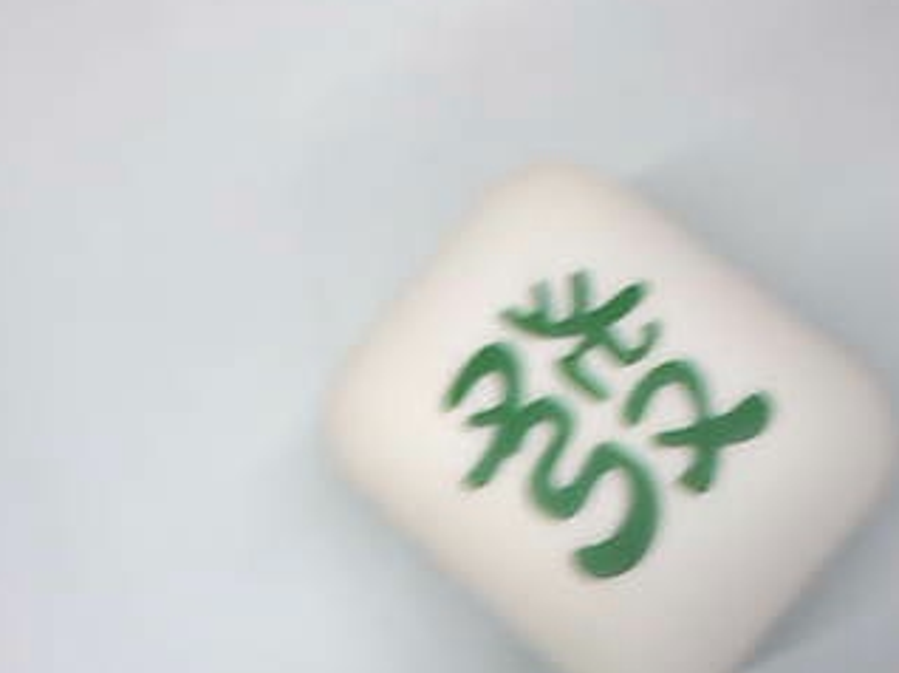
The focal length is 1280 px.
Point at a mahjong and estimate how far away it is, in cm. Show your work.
Location: (609, 434)
Edges: (431, 269), (796, 598)
Size in the image = √((796 − 431)² + (598 − 269)²) = 491 px
True size ≈ 9.6 cm
Distance = focal length × true size / size in the image = 1280 × 9.6 / 491 = 25.0 cm
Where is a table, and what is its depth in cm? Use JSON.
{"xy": [244, 7], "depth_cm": 34.5}
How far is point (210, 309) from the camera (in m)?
0.328
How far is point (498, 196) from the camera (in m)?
0.266
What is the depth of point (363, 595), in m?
0.305
